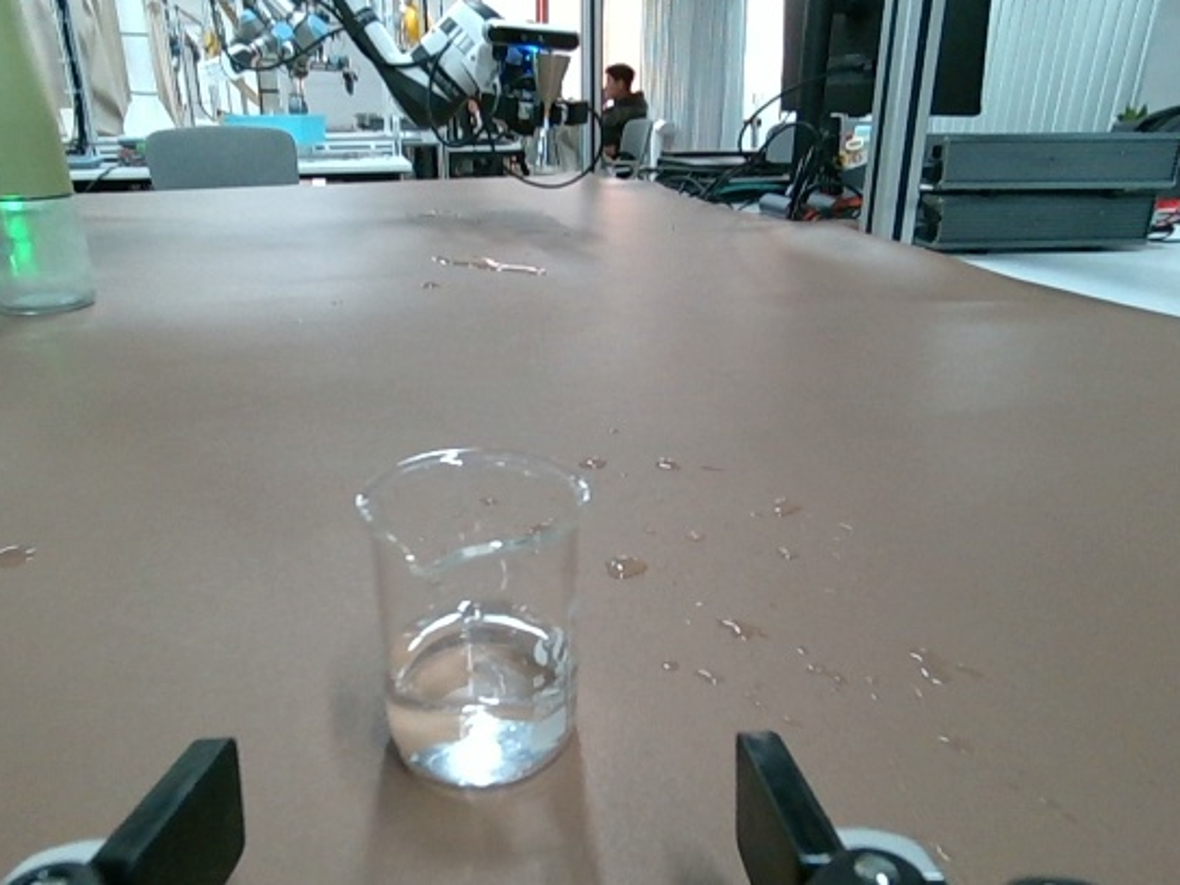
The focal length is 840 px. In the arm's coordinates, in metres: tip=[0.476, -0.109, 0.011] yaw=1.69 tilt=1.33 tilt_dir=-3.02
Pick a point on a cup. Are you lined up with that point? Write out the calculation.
Cup: pixel (510, 719)
Going straight down, the gripper lands at: (494, 839)
Offset right in the image ≈ 0.002 m
Offset up in the image ≈ 0.020 m
Image right, in the arm's axes = (cos(yaw), sin(yaw)) = (cos(1.69), sin(1.69)) = (-0.119, 0.993)
Image up, in the arm's axes = (-sin(yaw), cos(yaw)) = (-0.993, -0.119)
Move = offset right × image right + offset up × image up = 0.002 × (-0.119, 0.993) + 0.020 × (-0.993, -0.119) = (-0.020, 0.000) m
Goal = tip + move = (0.476, -0.109) + (-0.020, 0.000) = (0.456, -0.109) m
Length of the move = √((-0.020)² + 0.000²) = 0.02000 m
Lined up (within 0.02 m)? 0.02000 ≥ 0.02, so no
